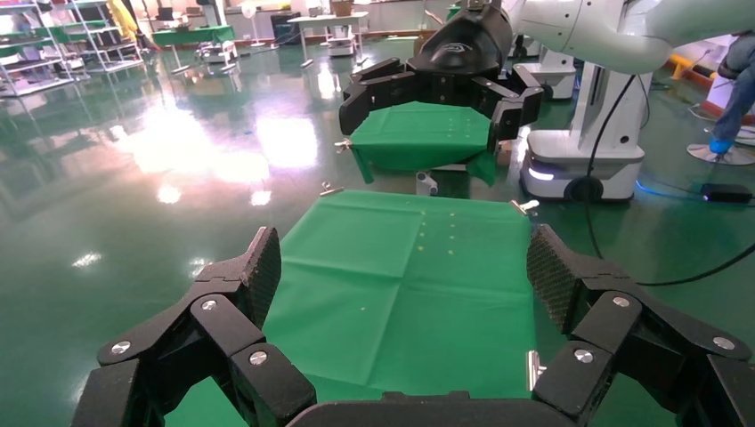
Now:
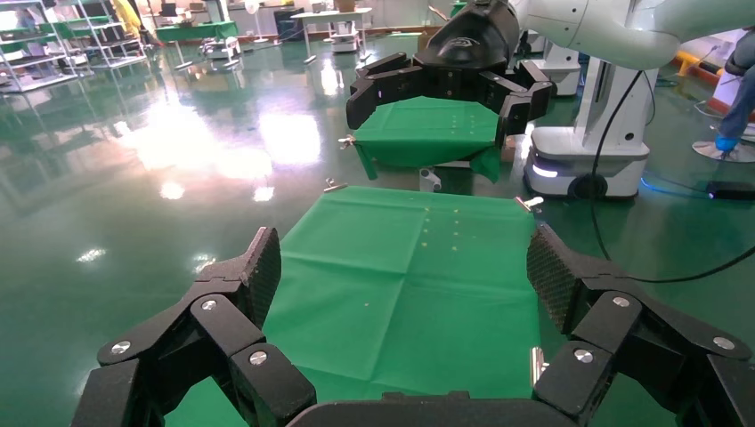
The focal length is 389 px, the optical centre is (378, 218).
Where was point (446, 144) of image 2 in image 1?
[442, 148]
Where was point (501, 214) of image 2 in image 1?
[497, 218]
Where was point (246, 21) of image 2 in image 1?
[243, 25]
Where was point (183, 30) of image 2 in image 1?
[180, 34]
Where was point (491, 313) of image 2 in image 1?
[487, 316]
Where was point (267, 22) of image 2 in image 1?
[264, 26]
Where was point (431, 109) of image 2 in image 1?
[427, 113]
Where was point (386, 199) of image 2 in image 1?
[383, 203]
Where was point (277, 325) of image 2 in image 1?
[275, 329]
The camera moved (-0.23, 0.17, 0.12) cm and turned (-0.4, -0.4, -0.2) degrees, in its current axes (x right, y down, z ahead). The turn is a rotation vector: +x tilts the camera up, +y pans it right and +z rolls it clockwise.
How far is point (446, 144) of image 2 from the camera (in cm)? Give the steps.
Match in image 1: (442, 148)
Lens distortion: small
Corrected for the turn = (442, 148) rotated by (0.4, 0.4, 0.2) degrees = (445, 145)
Disparity in x = 445 - 446 = -1 px, too small to triangulate
Depth ~ 151.0 cm
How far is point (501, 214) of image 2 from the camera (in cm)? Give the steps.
Match in image 1: (497, 218)
Lens distortion: small
Corrected for the turn = (497, 218) rotated by (0.4, 0.4, 0.2) degrees = (500, 216)
Disparity in y = 216 - 214 = 2 px, too small to triangulate
Depth ~ 103.2 cm
